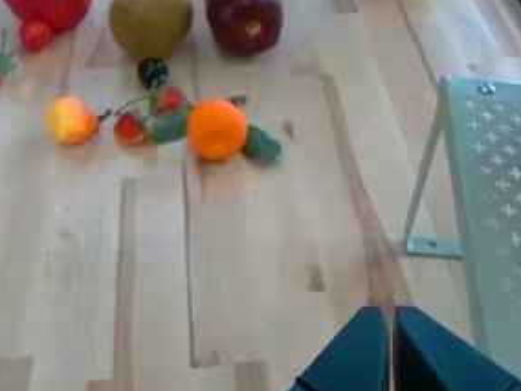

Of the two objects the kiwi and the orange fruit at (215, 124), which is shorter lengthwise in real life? The orange fruit
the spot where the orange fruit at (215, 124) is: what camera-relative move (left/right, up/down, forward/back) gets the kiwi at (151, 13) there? 6.3 centimeters right / 9.9 centimeters down / 5.2 centimeters back
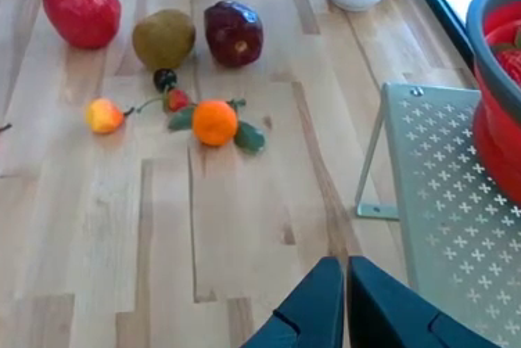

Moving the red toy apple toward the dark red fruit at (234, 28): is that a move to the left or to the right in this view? Right
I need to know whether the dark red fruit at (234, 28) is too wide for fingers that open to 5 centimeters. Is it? Yes
